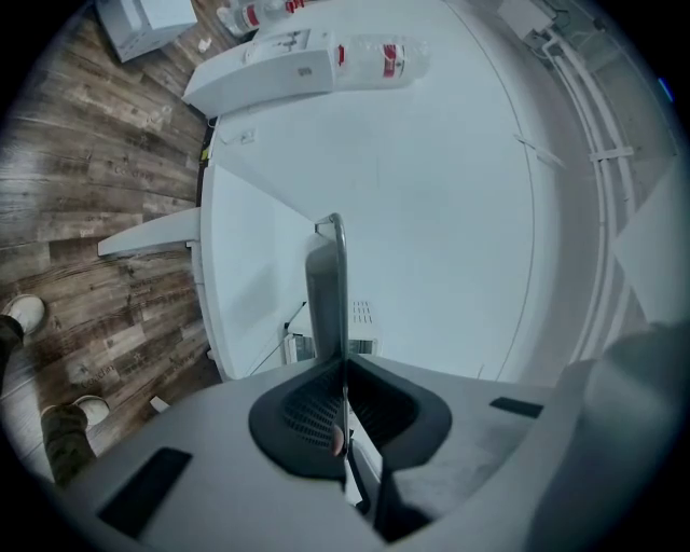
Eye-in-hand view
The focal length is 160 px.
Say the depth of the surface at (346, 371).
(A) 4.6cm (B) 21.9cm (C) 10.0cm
(C)
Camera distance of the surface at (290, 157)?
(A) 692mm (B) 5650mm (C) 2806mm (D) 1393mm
(A)
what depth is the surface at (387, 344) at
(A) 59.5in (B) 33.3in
(B)
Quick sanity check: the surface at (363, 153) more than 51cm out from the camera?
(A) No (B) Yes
(B)
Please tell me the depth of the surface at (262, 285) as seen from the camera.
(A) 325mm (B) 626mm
(A)
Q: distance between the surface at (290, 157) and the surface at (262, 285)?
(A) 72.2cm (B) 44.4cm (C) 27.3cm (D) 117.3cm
(A)
